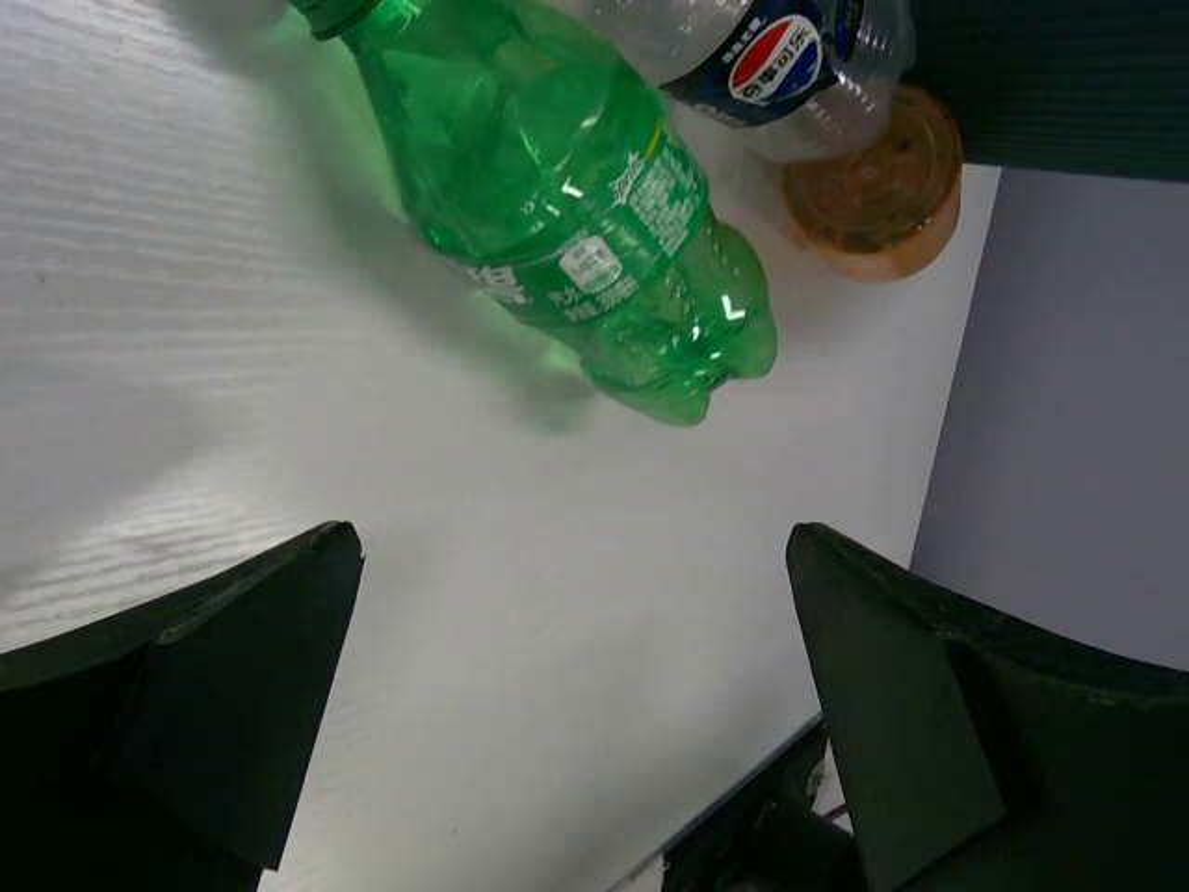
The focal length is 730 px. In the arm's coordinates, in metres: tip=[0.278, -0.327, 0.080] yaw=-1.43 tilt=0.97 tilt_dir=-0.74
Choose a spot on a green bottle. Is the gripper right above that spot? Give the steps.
Green bottle: pixel (547, 175)
Where the gripper would land: (377, 459)
Error right in the picture: about 0.014 m
Error up in the picture: about 0.070 m
Picture right, in the arm's axes = (cos(yaw), sin(yaw)) = (cos(-1.43), sin(-1.43)) = (0.140, -0.990)
Picture up, in the arm's axes = (-sin(yaw), cos(yaw)) = (0.990, 0.140)
Move = error right * picture right + error up * picture up = 0.014 * (0.140, -0.990) + 0.070 * (0.990, 0.140) = (0.071, -0.004) m
New position = tip + move = (0.278, -0.327) + (0.071, -0.004) = (0.349, -0.331) m
Distance to move = sqrt(0.071^2 + (-0.004)^2) = 0.071 m
Lined up (within 0.02 m)? 0.071 >= 0.02, so no
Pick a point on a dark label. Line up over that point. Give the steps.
Dark label: pixel (773, 64)
Where the gripper would land: (377, 459)
Error right in the picture: about 0.098 m
Error up in the picture: about 0.100 m
Picture right, in the arm's axes = (cos(yaw), sin(yaw)) = (cos(-1.43), sin(-1.43)) = (0.140, -0.990)
Picture up, in the arm's axes = (-sin(yaw), cos(yaw)) = (0.990, 0.140)
Move = error right * picture right + error up * picture up = 0.098 * (0.140, -0.990) + 0.100 * (0.990, 0.140) = (0.113, -0.083) m
New position = tip + move = (0.278, -0.327) + (0.113, -0.083) = (0.391, -0.410) m
Distance to move = sqrt(0.113^2 + (-0.083)^2) = 0.140 m
Lined up to begin with (within 0.02 m)? 0.140 >= 0.02, so no
